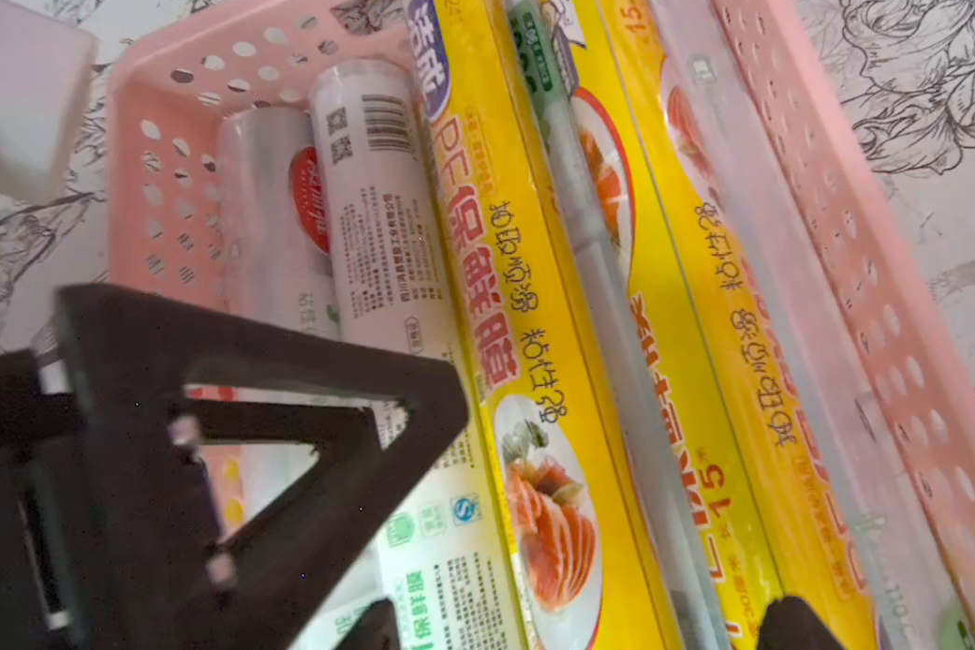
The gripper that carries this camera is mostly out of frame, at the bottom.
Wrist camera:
Prompt: gripper has to go left to reach the pink basket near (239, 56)?
(A) Yes
(B) No
Response: (A) Yes

Prompt: Depth of the pink basket from the viewer?
(A) 26.6 cm
(B) 13.8 cm
Response: (A) 26.6 cm

Prompt: Do the fingers need to come up or go down in the wrist cam's view to aim at the pink basket?
(A) down
(B) up
Response: (B) up

